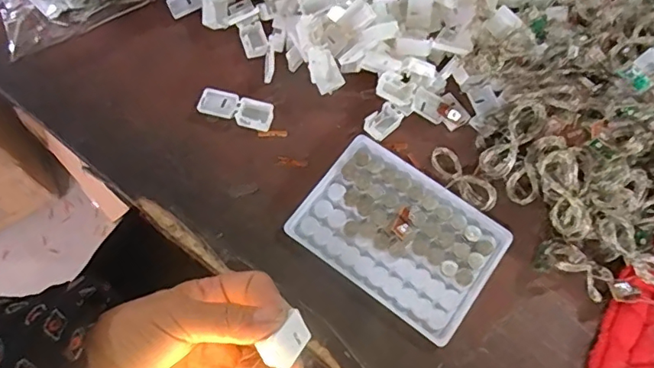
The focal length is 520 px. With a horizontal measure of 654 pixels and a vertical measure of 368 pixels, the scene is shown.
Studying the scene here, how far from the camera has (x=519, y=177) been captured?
1.194 feet

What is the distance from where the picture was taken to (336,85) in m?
0.397

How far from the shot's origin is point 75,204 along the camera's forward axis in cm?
110.3

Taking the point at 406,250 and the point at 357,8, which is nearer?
the point at 406,250

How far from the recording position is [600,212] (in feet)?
1.142

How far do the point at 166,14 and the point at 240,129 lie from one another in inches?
4.88

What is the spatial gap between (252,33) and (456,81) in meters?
0.166

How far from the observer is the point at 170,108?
1.289 ft

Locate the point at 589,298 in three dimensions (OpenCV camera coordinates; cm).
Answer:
(17.6, 7.7, 35.6)

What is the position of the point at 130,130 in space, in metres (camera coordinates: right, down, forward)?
(-0.148, -0.040, 0.385)

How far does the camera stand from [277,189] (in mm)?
375

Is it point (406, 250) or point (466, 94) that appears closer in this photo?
point (406, 250)

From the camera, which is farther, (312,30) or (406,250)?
(312,30)

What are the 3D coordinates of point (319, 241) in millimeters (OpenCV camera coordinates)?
(-5, 40, 359)

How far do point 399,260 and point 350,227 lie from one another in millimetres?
40

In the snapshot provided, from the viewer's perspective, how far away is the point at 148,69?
0.403 meters

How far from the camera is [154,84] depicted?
398 millimetres

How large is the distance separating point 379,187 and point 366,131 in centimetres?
4.6

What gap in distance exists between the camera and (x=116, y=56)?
0.406m

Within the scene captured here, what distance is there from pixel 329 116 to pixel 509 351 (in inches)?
8.11

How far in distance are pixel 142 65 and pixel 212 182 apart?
0.115 m
